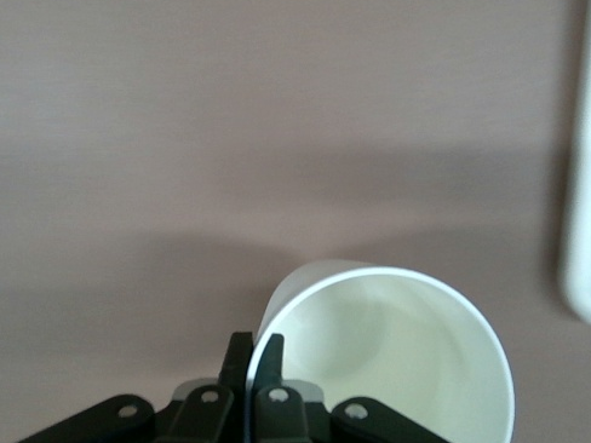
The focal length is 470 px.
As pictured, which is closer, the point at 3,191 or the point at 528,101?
the point at 3,191

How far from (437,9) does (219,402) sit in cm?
21.6

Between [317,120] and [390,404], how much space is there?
13.7 cm

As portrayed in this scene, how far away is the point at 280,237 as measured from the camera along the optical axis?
0.812ft

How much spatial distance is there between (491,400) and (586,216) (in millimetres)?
156

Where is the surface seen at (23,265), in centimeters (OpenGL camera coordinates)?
(-13.8, -2.2, -23.4)

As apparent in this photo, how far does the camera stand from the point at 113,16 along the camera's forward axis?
8.64 inches

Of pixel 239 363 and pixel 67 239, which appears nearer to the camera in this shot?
pixel 239 363

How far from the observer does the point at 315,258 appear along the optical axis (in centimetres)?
25.2

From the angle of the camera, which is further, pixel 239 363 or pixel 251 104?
pixel 251 104

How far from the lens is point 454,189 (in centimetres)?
25.4

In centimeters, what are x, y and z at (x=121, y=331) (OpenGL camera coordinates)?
(-9.1, -5.7, -24.6)

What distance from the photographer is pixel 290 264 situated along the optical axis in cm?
25.1

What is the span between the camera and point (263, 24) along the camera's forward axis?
0.229 m

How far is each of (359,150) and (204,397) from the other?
0.159 metres

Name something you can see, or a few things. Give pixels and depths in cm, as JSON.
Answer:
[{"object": "cup", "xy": [390, 369], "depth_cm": 20.2}]

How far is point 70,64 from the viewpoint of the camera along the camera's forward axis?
22.1cm

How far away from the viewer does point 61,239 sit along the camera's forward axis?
23.4cm
